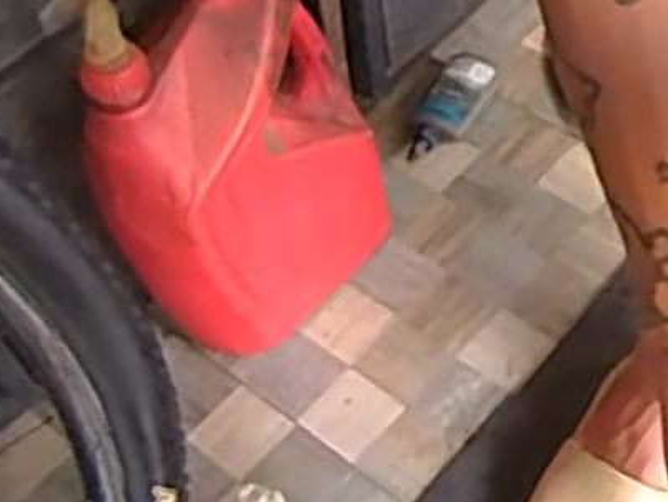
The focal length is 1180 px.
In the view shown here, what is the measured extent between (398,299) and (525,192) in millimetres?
184

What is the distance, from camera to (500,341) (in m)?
1.032

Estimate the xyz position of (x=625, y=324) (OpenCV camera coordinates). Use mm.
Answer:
(256, 64, 1014)

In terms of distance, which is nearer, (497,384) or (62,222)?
(62,222)

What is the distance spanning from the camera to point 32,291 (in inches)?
28.36

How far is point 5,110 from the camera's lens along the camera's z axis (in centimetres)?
85.7

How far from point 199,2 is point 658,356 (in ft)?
1.855

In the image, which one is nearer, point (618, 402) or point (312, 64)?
point (618, 402)

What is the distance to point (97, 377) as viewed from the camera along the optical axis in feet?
2.462

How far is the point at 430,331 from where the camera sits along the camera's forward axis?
3.431 feet

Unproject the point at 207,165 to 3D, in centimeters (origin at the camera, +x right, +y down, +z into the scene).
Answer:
(-8.9, -6.0, 86.5)

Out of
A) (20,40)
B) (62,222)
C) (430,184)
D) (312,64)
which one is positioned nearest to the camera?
(62,222)

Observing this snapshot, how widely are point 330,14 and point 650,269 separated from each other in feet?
2.682

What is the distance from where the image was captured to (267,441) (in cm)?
99.8

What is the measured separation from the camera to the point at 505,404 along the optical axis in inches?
39.03

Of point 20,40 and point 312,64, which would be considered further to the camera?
point 312,64

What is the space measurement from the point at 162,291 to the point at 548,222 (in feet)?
1.255

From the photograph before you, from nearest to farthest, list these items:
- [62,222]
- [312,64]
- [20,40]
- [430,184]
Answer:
[62,222] < [20,40] < [312,64] < [430,184]

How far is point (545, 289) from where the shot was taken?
1063mm

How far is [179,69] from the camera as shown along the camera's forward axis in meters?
0.855

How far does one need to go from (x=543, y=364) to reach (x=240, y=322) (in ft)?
0.862

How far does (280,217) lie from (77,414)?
25.3cm

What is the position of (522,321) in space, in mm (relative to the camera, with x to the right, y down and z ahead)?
(169, 62, 1042)
